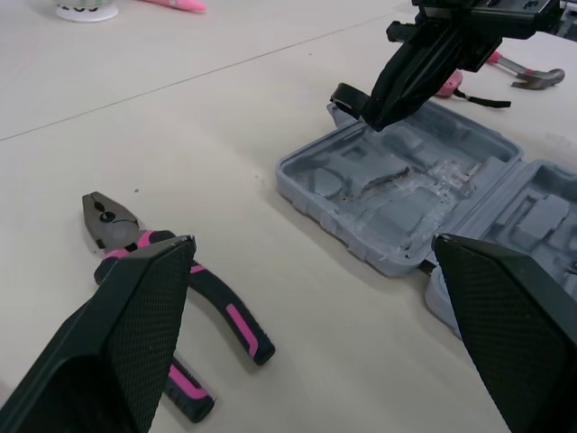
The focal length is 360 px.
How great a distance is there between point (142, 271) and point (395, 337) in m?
0.160

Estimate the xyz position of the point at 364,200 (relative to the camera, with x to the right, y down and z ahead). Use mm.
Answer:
(57, -12, 259)

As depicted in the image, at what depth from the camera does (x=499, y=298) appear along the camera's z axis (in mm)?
73

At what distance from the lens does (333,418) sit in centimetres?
16.3

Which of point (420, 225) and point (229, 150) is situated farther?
point (229, 150)

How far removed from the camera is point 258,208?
25.3 cm

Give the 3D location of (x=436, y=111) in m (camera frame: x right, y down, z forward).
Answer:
(0.146, -0.103, 0.342)

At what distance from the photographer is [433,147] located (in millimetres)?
316

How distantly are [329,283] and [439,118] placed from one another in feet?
0.726

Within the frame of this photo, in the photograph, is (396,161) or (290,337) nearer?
(290,337)

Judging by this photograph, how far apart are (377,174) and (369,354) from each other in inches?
5.50

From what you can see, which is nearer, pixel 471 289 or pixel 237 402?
pixel 471 289

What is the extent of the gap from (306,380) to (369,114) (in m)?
0.167

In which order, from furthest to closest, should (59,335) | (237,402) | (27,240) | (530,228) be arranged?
(530,228) > (27,240) > (237,402) > (59,335)

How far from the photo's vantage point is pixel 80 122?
0.307 meters

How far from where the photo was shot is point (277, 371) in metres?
0.175

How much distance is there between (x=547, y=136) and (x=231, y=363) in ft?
1.300

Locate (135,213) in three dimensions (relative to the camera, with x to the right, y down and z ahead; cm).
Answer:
(-10.2, -0.3, 23.8)

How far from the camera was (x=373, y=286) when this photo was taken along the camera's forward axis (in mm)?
216

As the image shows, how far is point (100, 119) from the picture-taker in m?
0.312

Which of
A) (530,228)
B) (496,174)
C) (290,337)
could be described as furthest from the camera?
(496,174)

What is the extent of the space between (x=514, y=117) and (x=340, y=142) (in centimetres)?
24.5

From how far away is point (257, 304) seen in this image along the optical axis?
0.200 meters
